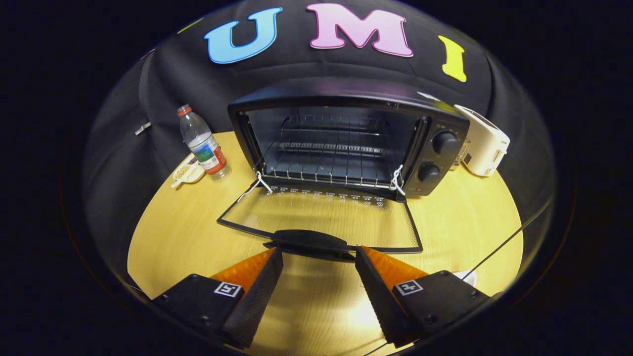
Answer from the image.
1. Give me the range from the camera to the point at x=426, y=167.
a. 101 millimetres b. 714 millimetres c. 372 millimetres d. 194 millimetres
d
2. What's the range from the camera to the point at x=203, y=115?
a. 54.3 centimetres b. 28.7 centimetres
a
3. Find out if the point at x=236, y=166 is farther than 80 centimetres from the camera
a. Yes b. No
b
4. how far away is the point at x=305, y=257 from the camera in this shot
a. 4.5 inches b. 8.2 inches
b
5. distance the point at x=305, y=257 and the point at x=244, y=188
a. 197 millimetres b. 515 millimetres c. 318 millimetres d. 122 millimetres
a
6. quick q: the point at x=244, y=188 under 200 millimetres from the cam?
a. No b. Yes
a
